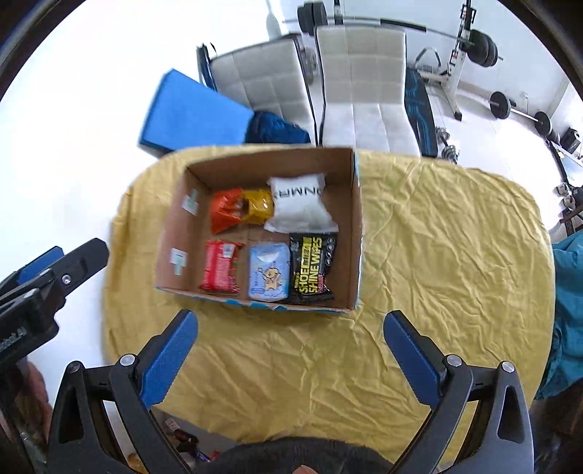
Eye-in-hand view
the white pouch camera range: 36.3 cm
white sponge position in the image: no white sponge in view
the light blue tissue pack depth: 37.6 cm
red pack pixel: (220, 266)
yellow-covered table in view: yes
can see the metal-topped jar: no
